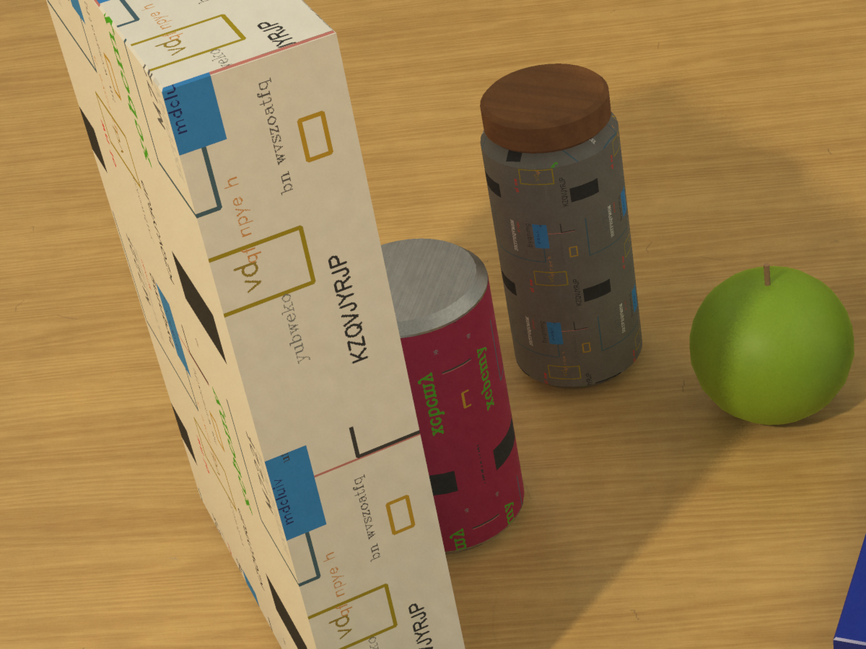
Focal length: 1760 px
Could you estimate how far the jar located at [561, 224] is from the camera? 76.4 cm
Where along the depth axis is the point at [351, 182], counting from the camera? 52.6 cm
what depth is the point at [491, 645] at 70.0 cm
